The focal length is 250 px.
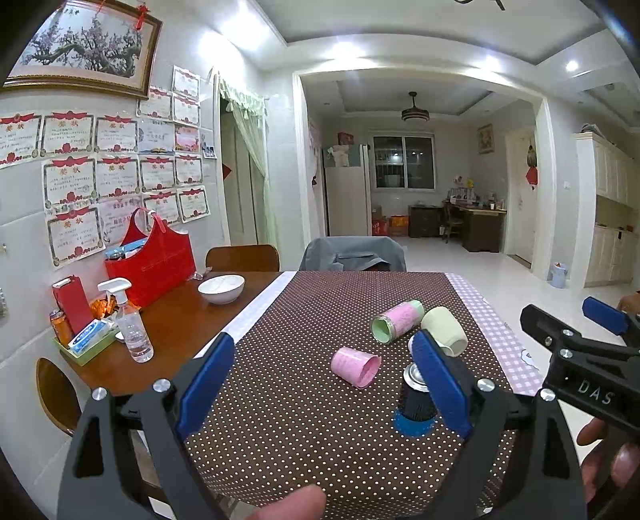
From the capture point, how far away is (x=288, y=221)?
260.7 centimetres

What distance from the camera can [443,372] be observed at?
0.08 m

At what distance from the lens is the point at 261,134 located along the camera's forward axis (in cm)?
220.9

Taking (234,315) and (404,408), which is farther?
(234,315)

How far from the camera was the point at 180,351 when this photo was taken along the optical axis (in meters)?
0.52

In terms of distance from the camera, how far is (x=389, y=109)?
389.3 centimetres

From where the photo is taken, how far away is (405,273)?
935mm

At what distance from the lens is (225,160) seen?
7.517 feet

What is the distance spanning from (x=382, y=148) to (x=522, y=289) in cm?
384.6

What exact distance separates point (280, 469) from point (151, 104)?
151.8 cm

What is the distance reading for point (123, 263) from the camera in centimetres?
68.3

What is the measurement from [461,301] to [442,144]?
4.94m

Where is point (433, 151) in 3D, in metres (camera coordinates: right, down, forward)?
(2.346, -2.420, 4.360)

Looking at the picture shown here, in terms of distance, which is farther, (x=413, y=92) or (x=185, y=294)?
(x=413, y=92)

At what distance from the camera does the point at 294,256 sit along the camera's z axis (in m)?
2.74

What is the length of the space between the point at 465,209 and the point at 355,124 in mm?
2759

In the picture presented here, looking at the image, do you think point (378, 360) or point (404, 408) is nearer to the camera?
point (404, 408)

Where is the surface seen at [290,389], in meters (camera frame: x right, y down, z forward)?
(-0.057, 0.225, 0.414)

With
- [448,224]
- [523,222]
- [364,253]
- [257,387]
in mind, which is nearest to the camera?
[257,387]

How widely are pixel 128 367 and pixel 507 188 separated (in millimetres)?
4617

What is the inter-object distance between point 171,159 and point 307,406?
4.506ft

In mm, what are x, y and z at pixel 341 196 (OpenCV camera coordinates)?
(328, -1171, 3943)

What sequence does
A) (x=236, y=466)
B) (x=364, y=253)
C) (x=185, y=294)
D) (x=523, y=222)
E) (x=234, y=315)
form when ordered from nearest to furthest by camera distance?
(x=236, y=466) < (x=234, y=315) < (x=185, y=294) < (x=364, y=253) < (x=523, y=222)
